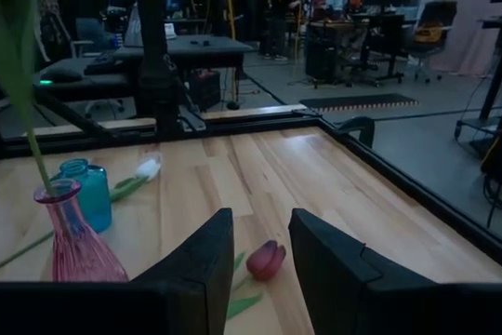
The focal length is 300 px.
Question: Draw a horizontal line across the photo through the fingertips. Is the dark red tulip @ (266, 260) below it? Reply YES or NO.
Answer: YES.

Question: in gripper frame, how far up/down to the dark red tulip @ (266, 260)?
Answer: 0.152 m down.

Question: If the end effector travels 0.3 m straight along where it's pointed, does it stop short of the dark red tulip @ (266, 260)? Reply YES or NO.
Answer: NO.

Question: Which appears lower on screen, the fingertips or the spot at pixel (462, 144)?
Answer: The fingertips.

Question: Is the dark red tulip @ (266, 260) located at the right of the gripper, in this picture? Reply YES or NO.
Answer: YES.

